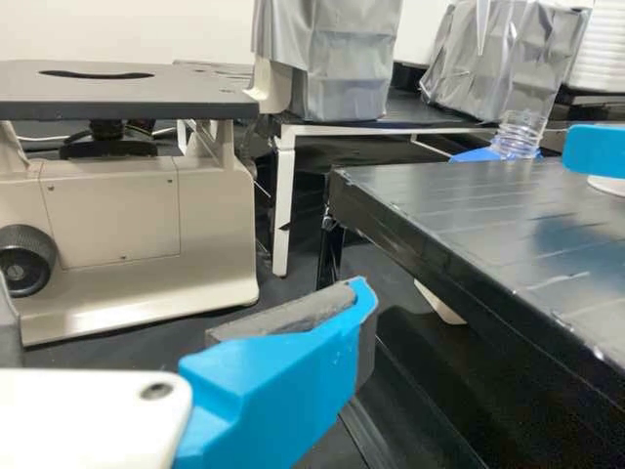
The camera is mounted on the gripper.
Please tell me whether the surface at (x=436, y=59) or the surface at (x=278, y=250) is farther from the camera. Tell me briefly. -> The surface at (x=436, y=59) is the more distant one.
So how much further back is the surface at (x=623, y=83) than the surface at (x=516, y=29), then? Tell me briefly. -> About 6.3 cm.
What's the camera depth reading for the surface at (x=169, y=15)? Tell me briefly. -> 79.5 cm, roughly.
What depth would a depth sensor at the camera report for the surface at (x=71, y=267)? Tell me briefly. -> The camera is 32.6 cm from the surface at (x=71, y=267).
What distance separates the surface at (x=212, y=159) from the camera? Tell me briefly. -> Roughly 35.7 cm.
How far is the surface at (x=169, y=15) away from the surface at (x=212, y=159)? Tell me briefly. -> My estimate is 58.5 cm.
